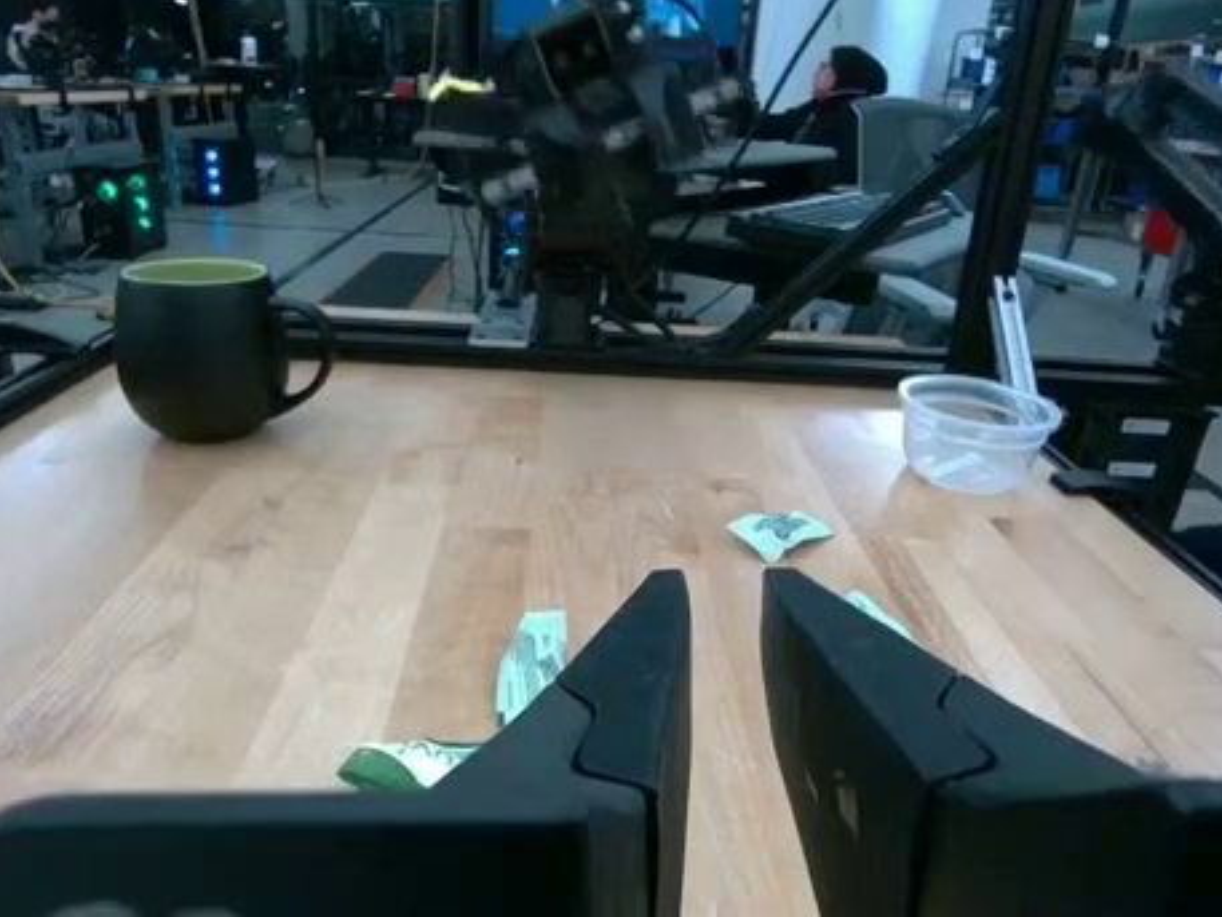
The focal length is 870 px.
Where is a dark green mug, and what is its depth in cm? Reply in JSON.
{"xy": [204, 348], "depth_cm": 52.2}
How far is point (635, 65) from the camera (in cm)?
52.2
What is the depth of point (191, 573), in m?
0.419
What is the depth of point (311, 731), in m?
0.329
